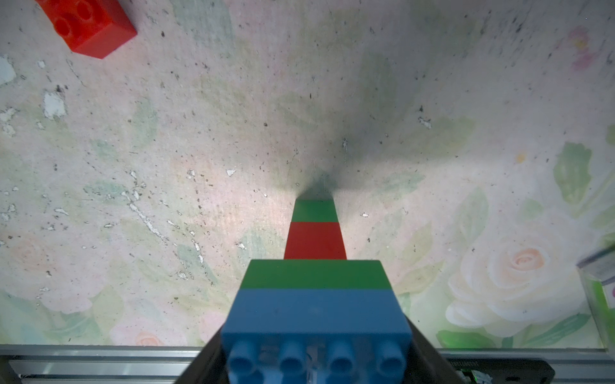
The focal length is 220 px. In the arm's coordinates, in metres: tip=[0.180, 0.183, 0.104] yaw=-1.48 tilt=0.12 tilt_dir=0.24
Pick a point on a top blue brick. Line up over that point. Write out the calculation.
Top blue brick: pixel (315, 312)
Where the gripper would land: (313, 221)
Offset right in the picture ≈ 0.001 m
Offset up in the picture ≈ 0.024 m, after correcting for the viewing angle (in raw pixels, the point is below the landing spot)
Picture right, in the arm's axes = (cos(yaw), sin(yaw)) = (cos(-1.48), sin(-1.48)) = (0.091, -0.996)
Picture up, in the arm's axes = (-sin(yaw), cos(yaw)) = (0.996, 0.091)
Move = offset right × picture right + offset up × picture up = 0.001 × (0.091, -0.996) + 0.024 × (0.996, 0.091) = (0.024, 0.001) m
Target = tip + move = (0.180, 0.183) + (0.024, 0.001) = (0.204, 0.184) m
Length of the move = √(0.024² + 0.001²) = 0.024 m
Lined up to begin with (within 0.02 m)? 0.024 ≥ 0.02, so no
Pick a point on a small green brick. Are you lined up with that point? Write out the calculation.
Small green brick: pixel (315, 211)
Where the gripper would land: (313, 221)
Offset right in the picture ≈ 0.001 m
Offset up in the picture ≈ 0.019 m
Picture right, in the arm's axes = (cos(yaw), sin(yaw)) = (cos(-1.48), sin(-1.48)) = (0.091, -0.996)
Picture up, in the arm's axes = (-sin(yaw), cos(yaw)) = (0.996, 0.091)
Move = offset right × picture right + offset up × picture up = 0.001 × (0.091, -0.996) + 0.019 × (0.996, 0.091) = (0.019, 0.001) m
Target = tip + move = (0.180, 0.183) + (0.019, 0.001) = (0.199, 0.184) m
Length of the move = √(0.019² + 0.001²) = 0.019 m
Lined up (within 0.02 m)? 0.019 < 0.02, so yes
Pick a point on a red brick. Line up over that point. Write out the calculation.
Red brick: pixel (315, 240)
Where the gripper would land: (313, 221)
Offset right in the picture ≈ 0.002 m
Offset up in the picture ≈ 0.017 m, after correcting for the viewing angle (in raw pixels, the point is below the landing spot)
Picture right, in the arm's axes = (cos(yaw), sin(yaw)) = (cos(-1.48), sin(-1.48)) = (0.091, -0.996)
Picture up, in the arm's axes = (-sin(yaw), cos(yaw)) = (0.996, 0.091)
Move = offset right × picture right + offset up × picture up = 0.002 × (0.091, -0.996) + 0.017 × (0.996, 0.091) = (0.017, 0.000) m
Target = tip + move = (0.180, 0.183) + (0.017, 0.000) = (0.197, 0.183) m
Length of the move = √(0.017² + 0.000²) = 0.017 m
Lined up to begin with (within 0.02 m)? 0.017 < 0.02, so yes
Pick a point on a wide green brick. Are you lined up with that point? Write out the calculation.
Wide green brick: pixel (315, 274)
Where the gripper would land: (313, 221)
Offset right in the picture ≈ 0.001 m
Offset up in the picture ≈ 0.025 m, after correcting for the viewing angle (in raw pixels, the point is below the landing spot)
Picture right, in the arm's axes = (cos(yaw), sin(yaw)) = (cos(-1.48), sin(-1.48)) = (0.091, -0.996)
Picture up, in the arm's axes = (-sin(yaw), cos(yaw)) = (0.996, 0.091)
Move = offset right × picture right + offset up × picture up = 0.001 × (0.091, -0.996) + 0.025 × (0.996, 0.091) = (0.025, 0.001) m
Target = tip + move = (0.180, 0.183) + (0.025, 0.001) = (0.205, 0.184) m
Length of the move = √(0.025² + 0.001²) = 0.025 m
Lined up (within 0.02 m)? 0.025 ≥ 0.02, so no
